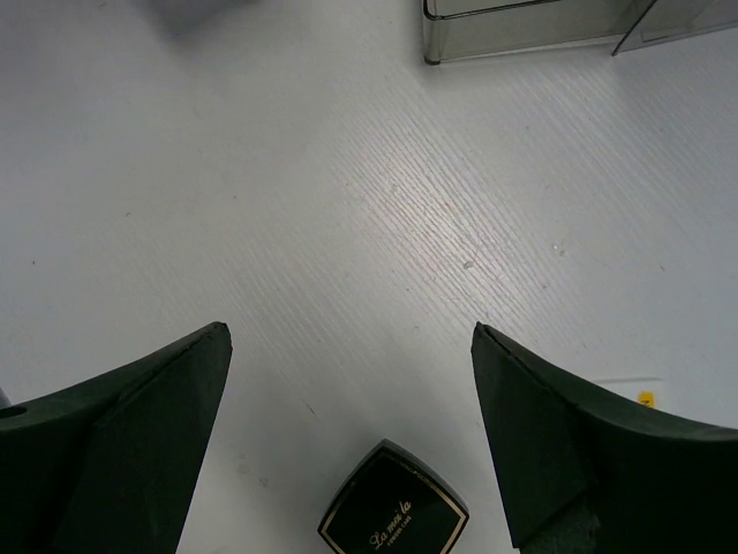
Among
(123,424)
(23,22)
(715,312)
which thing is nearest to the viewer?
(123,424)

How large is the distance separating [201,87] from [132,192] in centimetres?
8.2

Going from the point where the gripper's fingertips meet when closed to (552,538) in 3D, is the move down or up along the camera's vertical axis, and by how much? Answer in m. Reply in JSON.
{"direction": "down", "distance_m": 0.033}

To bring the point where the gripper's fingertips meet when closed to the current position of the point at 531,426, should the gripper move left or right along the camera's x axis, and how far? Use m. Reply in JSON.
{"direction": "right", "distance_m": 0.041}

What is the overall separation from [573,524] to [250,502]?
24.1 cm

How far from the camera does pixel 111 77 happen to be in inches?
11.69

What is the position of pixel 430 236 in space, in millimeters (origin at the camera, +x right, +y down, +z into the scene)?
(37, -29, 276)

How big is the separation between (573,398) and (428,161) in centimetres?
21.6

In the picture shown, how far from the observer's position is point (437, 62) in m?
0.28

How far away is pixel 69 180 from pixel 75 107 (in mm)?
49

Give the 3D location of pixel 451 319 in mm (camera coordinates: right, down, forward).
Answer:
(49, 21, 271)

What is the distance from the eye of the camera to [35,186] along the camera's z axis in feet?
0.97

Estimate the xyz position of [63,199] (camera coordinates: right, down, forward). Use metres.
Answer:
(-0.201, -0.056, 0.294)

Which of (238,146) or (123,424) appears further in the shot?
(238,146)

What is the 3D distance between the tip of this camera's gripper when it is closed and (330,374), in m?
0.13

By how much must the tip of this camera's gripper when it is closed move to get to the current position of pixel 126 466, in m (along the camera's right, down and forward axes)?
(-0.041, 0.019, -0.063)

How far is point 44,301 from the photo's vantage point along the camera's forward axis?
29.1 cm

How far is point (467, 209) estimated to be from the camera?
0.902ft

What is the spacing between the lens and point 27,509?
0.207 ft

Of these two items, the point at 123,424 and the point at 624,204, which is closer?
the point at 123,424

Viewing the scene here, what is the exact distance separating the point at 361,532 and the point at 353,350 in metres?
0.10

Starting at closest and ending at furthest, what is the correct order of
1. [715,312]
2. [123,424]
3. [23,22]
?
[123,424] → [715,312] → [23,22]

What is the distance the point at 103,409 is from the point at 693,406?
299 millimetres

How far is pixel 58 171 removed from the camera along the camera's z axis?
29.6 cm

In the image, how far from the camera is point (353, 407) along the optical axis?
27.3 cm

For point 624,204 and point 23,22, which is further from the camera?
point 23,22

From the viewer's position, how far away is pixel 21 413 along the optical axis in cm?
7.5
